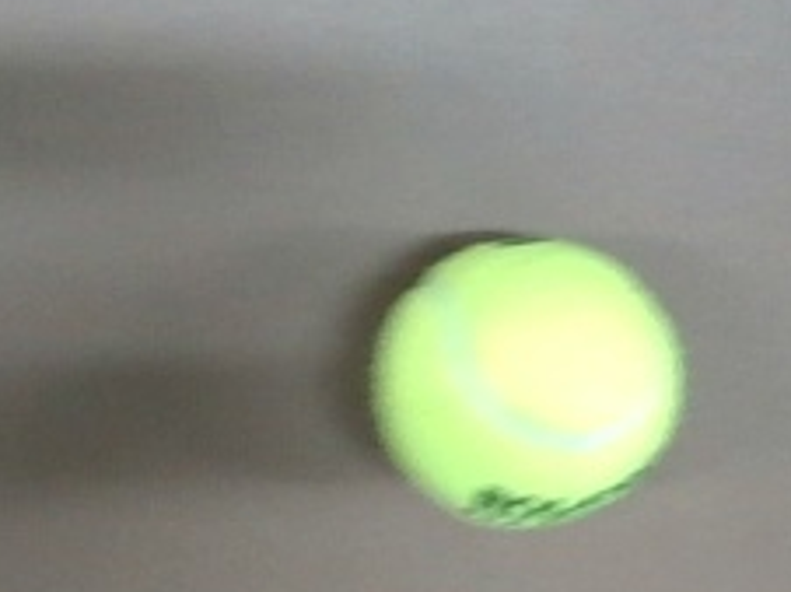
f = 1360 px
Jaw opening for the ball?
[A] 0.07 m [B] 0.11 m
[A] 0.07 m
i need the depth for the ball
[A] 0.57 m [B] 0.30 m [C] 1.10 m
[B] 0.30 m
